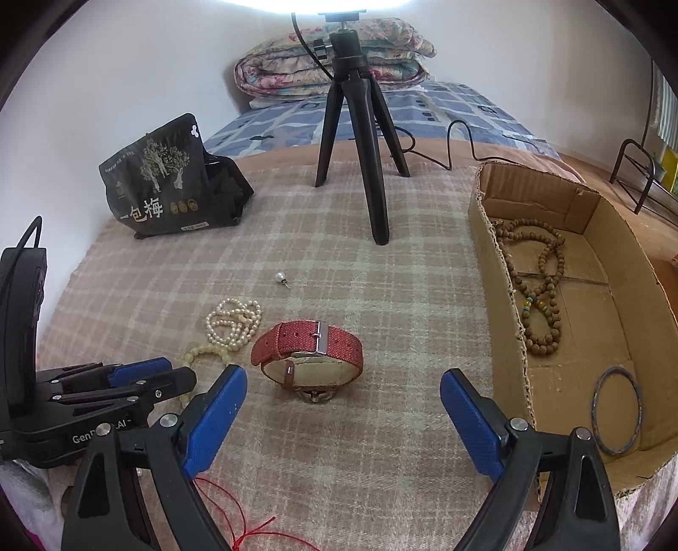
I need to know which of the tripod and the brown cardboard box is farther from the camera.
[A] the tripod [B] the brown cardboard box
A

For a two-finger grasp, how wide is the red watch?
[A] 3.0 cm [B] 1.5 cm [C] 5.8 cm
C

Q: distance between the red watch at (312,358) and the tripod at (354,83)?
[A] 9.2 cm [B] 21.7 cm [C] 6.0 cm [D] 14.2 cm
B

